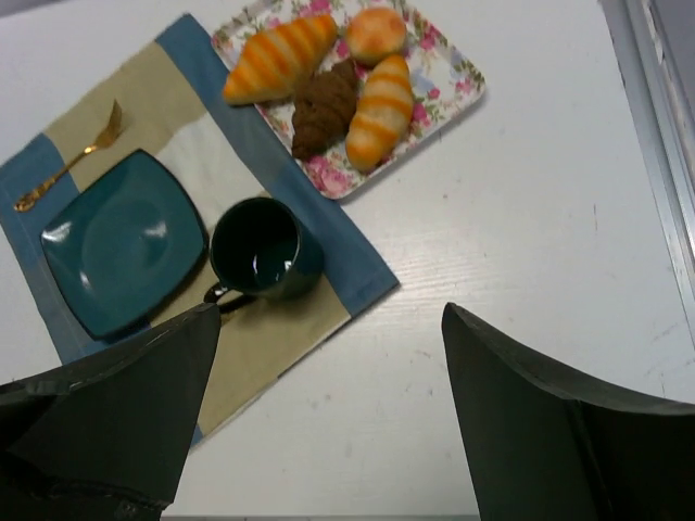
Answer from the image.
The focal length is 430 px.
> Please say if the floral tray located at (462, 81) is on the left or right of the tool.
right
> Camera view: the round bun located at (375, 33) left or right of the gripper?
right
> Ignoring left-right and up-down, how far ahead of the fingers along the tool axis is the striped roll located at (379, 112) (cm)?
31.8
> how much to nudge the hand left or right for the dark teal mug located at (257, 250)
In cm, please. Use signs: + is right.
-9.1
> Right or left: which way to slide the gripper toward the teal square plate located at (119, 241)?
left
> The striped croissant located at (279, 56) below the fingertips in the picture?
no
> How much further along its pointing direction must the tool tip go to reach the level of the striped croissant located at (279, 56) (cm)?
38.9
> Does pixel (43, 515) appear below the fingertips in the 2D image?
yes
